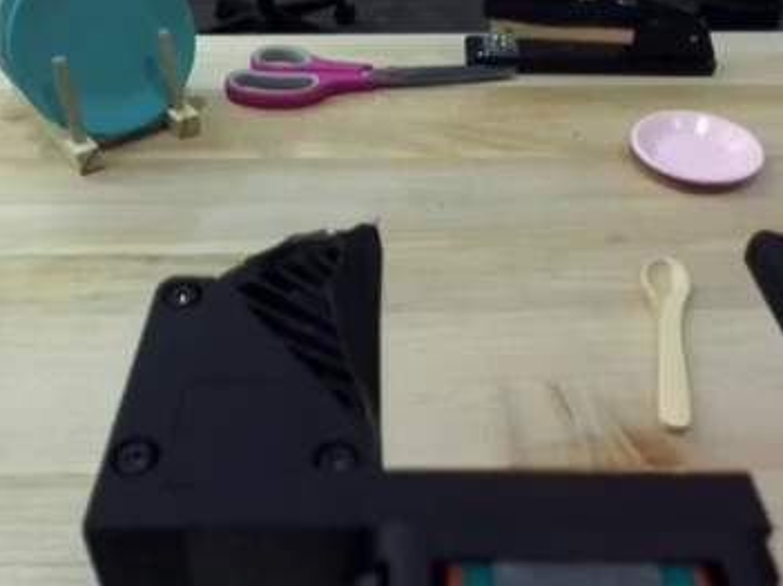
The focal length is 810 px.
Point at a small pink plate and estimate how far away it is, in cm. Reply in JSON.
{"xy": [694, 148], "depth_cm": 51.5}
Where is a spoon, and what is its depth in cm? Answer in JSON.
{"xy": [665, 277], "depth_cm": 42.8}
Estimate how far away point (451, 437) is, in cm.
34.9
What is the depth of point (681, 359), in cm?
38.1
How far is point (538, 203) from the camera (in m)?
0.48
